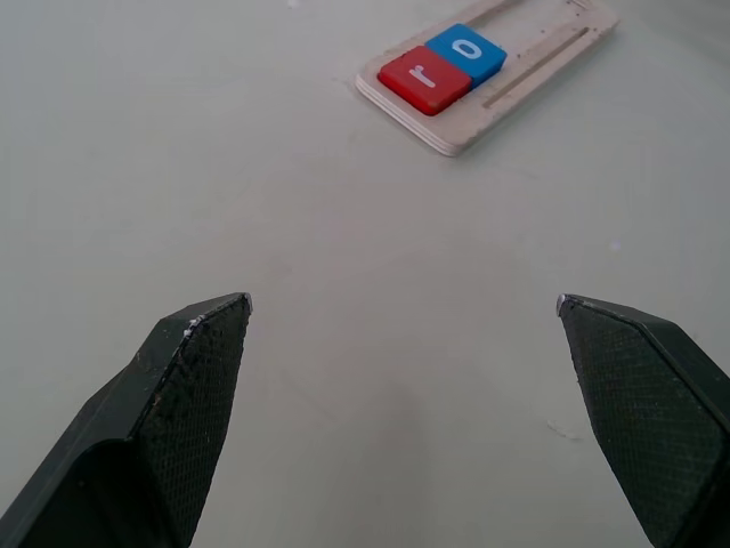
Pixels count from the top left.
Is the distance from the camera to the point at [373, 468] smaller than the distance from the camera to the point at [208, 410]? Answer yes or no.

no

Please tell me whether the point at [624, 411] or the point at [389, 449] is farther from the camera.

the point at [389, 449]

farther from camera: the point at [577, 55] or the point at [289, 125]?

the point at [577, 55]

